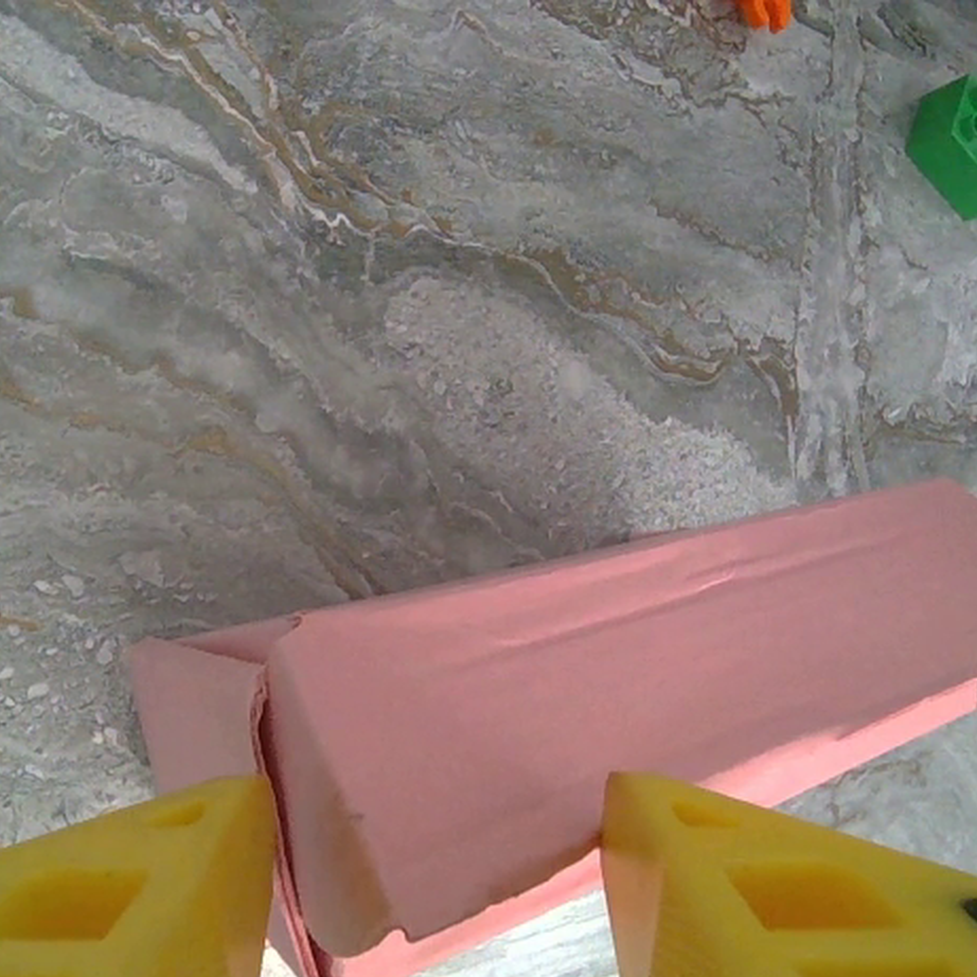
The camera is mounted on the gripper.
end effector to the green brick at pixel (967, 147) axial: 29.4 centimeters.
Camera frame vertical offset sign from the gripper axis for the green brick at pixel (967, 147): Up.
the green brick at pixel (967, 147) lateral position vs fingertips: Right: 21.3 centimeters.
